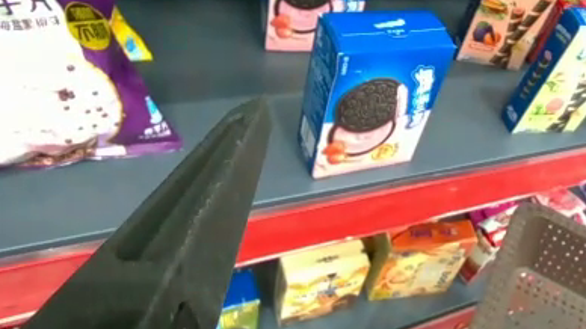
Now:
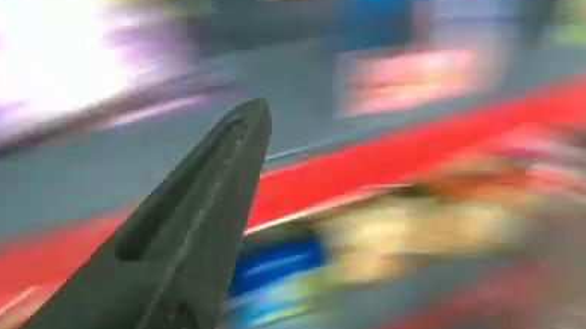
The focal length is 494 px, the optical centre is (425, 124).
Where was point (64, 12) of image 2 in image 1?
[30, 67]
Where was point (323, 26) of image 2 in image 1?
[280, 82]
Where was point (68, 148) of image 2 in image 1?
[14, 185]
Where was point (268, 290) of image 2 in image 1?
hidden
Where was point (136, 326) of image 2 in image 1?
on the gripper
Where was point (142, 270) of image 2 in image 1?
on the gripper
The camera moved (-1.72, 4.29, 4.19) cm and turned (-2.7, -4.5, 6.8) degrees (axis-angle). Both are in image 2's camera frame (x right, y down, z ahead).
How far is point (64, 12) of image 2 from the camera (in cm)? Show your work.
Match in image 1: (30, 67)
Lens distortion: small
Corrected for the turn = (30, 67) rotated by (2.7, 4.5, -6.8) degrees = (83, 90)
Parallax in y = 90 − 12 = 78 px
Pixels from centre = 90 − 124 = -34 px
Depth = (focal length × move down − pixels from centre × move ahead) ÷ parallax = (494 × 4.29 − (-34) × 4.19) ÷ 78 = (2119.26 − (-142.46)) ÷ 78 = 2261.72 ÷ 78 = 29.0 cm
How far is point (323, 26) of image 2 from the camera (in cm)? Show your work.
Match in image 1: (280, 82)
Lens distortion: small
Corrected for the turn = (280, 82) rotated by (2.7, 4.5, -6.8) degrees = (315, 75)
Parallax in y = 75 − 26 = 49 px
Pixels from centre = 75 − 124 = -49 px
Depth = (focal length × move down − pixels from centre × move ahead) ÷ parallax = (494 × 4.29 − (-49) × 4.19) ÷ 49 = (2119.26 − (-205.31)) ÷ 49 = 2324.57 ÷ 49 = 47.4 cm
